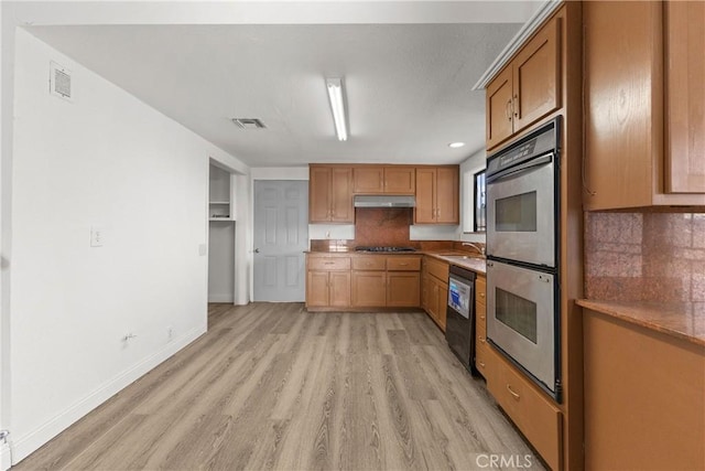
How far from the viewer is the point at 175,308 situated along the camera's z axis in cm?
305

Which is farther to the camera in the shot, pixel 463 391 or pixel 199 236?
pixel 199 236

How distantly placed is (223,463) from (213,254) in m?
4.14

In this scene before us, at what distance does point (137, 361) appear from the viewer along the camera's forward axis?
2484 mm

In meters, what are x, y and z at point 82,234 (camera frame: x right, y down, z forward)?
(-1.77, -0.01, 2.00)

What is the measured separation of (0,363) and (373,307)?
145 inches

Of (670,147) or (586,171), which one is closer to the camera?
(670,147)

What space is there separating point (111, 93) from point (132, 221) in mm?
951

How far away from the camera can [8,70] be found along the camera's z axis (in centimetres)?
159

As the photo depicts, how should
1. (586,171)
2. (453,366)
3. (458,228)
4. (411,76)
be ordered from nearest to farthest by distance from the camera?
(586,171) → (411,76) → (453,366) → (458,228)

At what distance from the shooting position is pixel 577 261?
1322mm

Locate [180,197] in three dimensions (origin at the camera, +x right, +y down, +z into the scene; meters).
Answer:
(-1.76, -0.38, 3.12)

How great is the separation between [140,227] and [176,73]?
1271 mm

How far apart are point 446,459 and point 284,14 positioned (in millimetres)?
2479

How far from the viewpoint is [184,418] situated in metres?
1.92

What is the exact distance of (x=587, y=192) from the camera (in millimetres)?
1303

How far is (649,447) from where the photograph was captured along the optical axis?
3.40 ft

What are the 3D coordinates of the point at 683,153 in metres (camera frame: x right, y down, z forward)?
(1.09, -0.27, 1.01)

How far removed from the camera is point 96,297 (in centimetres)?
211

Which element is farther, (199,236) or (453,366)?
(199,236)

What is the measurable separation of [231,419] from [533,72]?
2.59m

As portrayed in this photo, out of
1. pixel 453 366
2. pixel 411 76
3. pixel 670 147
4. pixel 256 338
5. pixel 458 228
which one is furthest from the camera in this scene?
pixel 458 228

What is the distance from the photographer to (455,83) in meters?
2.23
